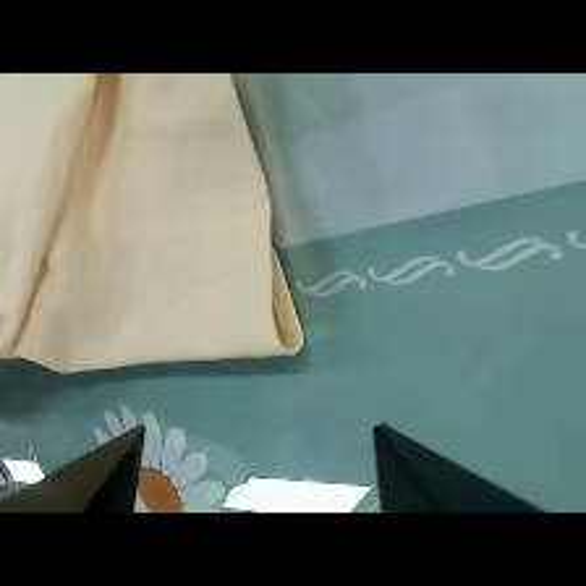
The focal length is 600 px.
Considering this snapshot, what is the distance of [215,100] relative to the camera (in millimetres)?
248

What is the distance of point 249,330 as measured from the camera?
0.894 feet

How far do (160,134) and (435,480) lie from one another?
0.20m

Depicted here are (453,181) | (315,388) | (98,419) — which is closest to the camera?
(453,181)

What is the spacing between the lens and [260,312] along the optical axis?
10.57 inches

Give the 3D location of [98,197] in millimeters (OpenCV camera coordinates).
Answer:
(-81, -66, 310)

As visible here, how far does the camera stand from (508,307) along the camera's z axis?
20.9 centimetres

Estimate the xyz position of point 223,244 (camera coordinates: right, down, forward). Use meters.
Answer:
(-0.014, -0.037, 0.274)

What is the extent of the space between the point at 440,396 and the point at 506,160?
0.301 ft

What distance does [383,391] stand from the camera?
0.25m

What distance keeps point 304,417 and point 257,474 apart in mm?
53

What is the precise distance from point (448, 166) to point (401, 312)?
0.190 feet

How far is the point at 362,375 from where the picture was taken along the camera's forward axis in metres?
0.26

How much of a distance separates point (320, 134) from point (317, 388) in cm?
11.0

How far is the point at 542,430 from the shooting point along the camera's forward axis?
8.52 inches

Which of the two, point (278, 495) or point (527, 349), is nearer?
point (527, 349)

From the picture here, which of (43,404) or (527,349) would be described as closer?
(527,349)

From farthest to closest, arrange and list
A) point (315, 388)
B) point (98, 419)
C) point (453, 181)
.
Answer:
1. point (98, 419)
2. point (315, 388)
3. point (453, 181)

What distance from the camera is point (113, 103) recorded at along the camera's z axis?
27.8 cm

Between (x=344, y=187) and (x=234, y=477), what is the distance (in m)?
0.17

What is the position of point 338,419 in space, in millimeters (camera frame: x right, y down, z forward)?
(38, 42, 270)

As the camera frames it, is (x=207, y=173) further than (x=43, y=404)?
No

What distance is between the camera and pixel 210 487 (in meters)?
0.34
